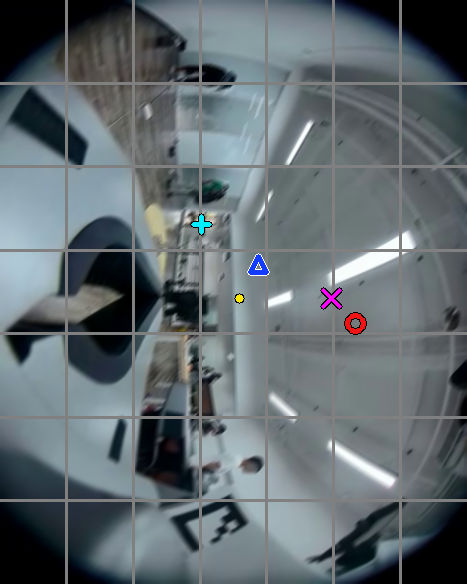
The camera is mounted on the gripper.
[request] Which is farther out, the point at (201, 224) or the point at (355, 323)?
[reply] Probably the point at (201, 224).
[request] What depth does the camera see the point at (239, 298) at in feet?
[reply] About 16.5 ft from the camera.
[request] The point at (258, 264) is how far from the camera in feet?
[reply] It's 18.1 ft away.
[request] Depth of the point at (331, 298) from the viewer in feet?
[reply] 8.7 ft.
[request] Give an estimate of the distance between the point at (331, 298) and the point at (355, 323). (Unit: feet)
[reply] It comes to 2.5 ft.
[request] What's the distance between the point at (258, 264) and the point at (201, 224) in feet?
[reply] ~11.1 ft
